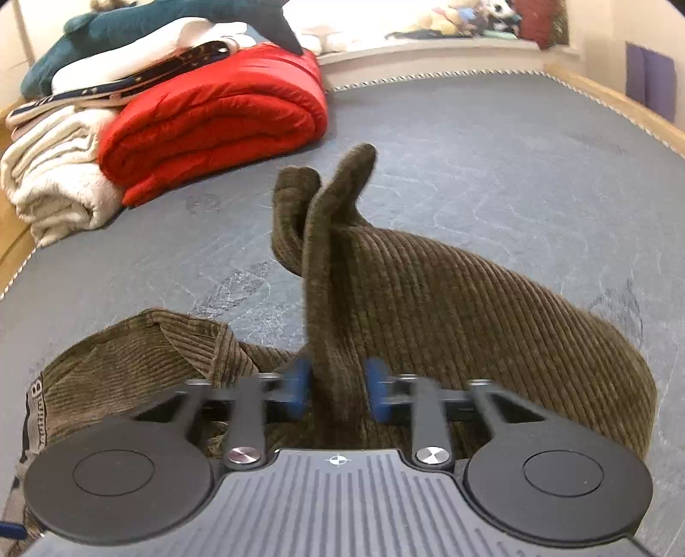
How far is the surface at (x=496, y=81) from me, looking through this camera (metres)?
0.811 m
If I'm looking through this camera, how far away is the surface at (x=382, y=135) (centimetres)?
60.7 cm
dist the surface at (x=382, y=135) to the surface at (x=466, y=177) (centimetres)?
25.7 cm
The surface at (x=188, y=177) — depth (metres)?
0.680 m
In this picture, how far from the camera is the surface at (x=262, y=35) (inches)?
24.3 in
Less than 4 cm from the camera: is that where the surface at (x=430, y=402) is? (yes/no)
no
